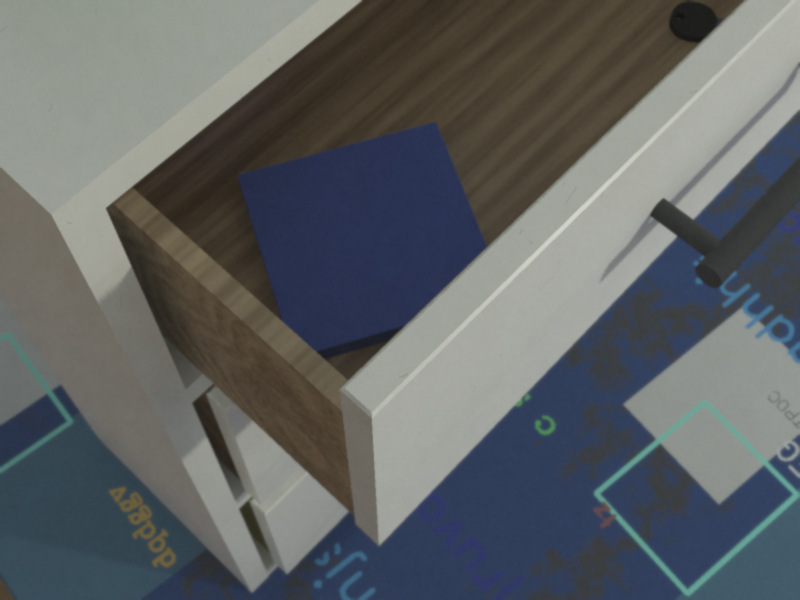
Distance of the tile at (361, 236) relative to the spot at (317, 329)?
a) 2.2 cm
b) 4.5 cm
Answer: b) 4.5 cm
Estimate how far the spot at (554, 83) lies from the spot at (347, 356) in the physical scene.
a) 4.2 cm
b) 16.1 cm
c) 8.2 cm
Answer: b) 16.1 cm
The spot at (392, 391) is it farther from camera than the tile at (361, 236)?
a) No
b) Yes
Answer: a) No
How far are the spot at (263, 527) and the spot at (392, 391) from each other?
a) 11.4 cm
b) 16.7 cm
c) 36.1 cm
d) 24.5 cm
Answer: c) 36.1 cm
